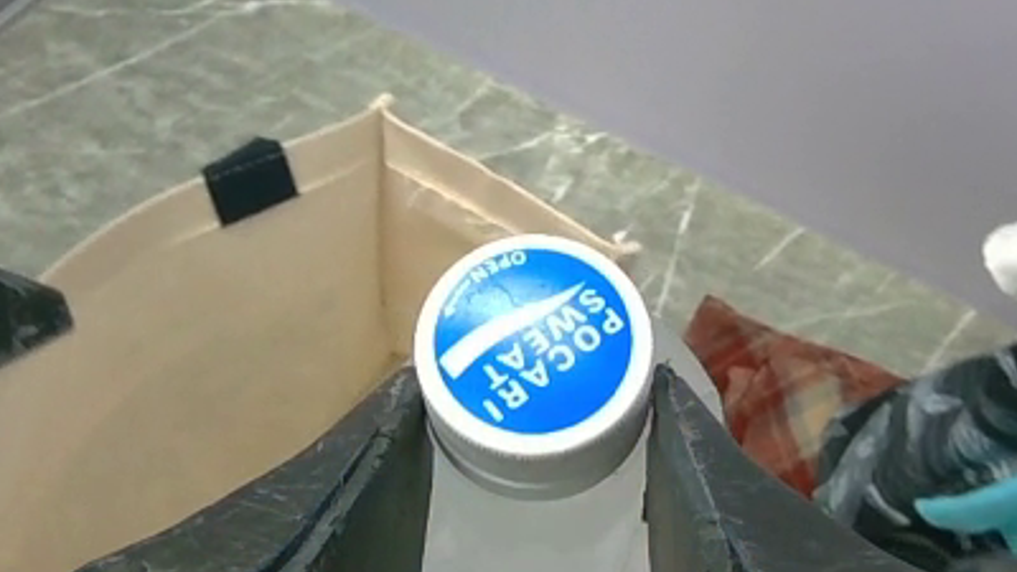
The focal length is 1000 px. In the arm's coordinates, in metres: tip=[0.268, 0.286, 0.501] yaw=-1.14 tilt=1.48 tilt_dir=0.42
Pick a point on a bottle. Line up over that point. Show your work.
Bottle: pixel (540, 349)
Going straight down, the gripper lands at: (538, 393)
Error right in the image ≈ -0.002 m
Error up in the image ≈ -0.005 m (measured parallel to the ground, though from here the point appears above the landing spot)
Image right, in the arm's axes = (cos(yaw), sin(yaw)) = (cos(-1.14), sin(-1.14)) = (0.418, -0.909)
Image up, in the arm's axes = (-sin(yaw), cos(yaw)) = (0.909, 0.418)
Move = error right × image right + error up × image up = -0.002 × (0.418, -0.909) + (-0.005) × (0.909, 0.418) = (-0.005, 0.000) m
New position = tip + move = (0.268, 0.286) + (-0.005, 0.000) = (0.263, 0.286) m
Distance to move = √((-0.005)² + 0.000²) = 0.005 m
Lined up to begin with (within 0.02 m)? 0.005 < 0.02, so yes
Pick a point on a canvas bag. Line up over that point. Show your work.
Canvas bag: pixel (225, 344)
Going straight down, the gripper lands at: (538, 393)
Error right in the image ≈ -0.130 m
Error up in the image ≈ 0.183 m
Image right, in the arm's axes = (cos(yaw), sin(yaw)) = (cos(-1.14), sin(-1.14)) = (0.418, -0.909)
Image up, in the arm's axes = (-sin(yaw), cos(yaw)) = (0.909, 0.418)
Move = error right × image right + error up × image up = -0.130 × (0.418, -0.909) + 0.183 × (0.909, 0.418) = (0.112, 0.195) m
New position = tip + move = (0.268, 0.286) + (0.112, 0.195) = (0.380, 0.481) m
Distance to move = √(0.112² + 0.195²) = 0.225 m
Lined up to begin with (within 0.02 m)? 0.225 ≥ 0.02, so no
